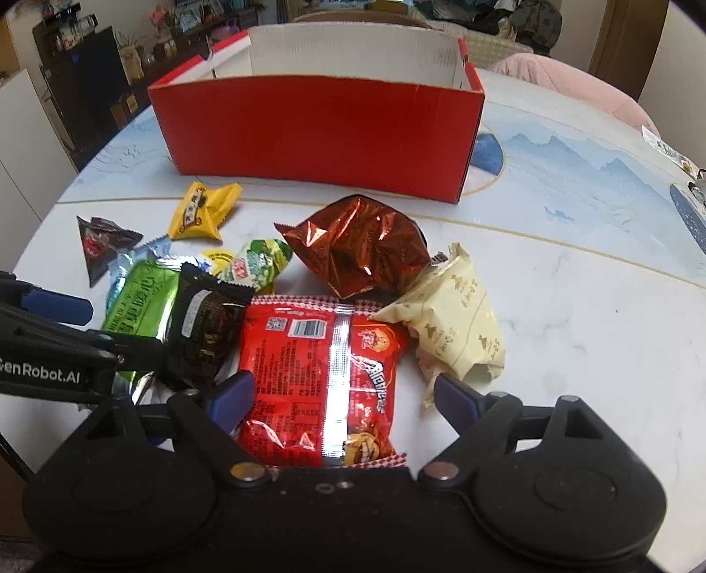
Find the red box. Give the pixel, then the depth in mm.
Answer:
(317, 132), 229 mm

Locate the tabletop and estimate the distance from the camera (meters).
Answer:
[574, 318], 0.207 meters

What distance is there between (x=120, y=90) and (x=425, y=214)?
8.305ft

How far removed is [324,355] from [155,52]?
129.99 inches

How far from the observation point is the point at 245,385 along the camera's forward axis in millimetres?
128

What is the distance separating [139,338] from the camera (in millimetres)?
138

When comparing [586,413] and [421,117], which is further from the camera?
[421,117]

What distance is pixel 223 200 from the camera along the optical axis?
0.244m

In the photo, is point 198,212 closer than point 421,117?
No

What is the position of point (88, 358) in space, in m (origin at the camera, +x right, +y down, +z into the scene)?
(-0.090, 0.020, 0.087)

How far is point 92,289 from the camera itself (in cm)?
22.3

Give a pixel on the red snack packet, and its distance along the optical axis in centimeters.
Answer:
[321, 379], 15.7 centimeters

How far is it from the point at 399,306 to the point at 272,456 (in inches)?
3.85

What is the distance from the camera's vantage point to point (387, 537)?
0.135ft

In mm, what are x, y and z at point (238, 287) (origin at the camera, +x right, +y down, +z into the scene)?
(-62, -7, 180)

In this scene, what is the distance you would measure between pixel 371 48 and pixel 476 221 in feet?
0.874

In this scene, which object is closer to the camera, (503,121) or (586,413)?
(586,413)

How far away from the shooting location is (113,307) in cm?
17.1

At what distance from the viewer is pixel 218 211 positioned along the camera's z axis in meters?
0.243

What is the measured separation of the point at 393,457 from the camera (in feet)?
0.483
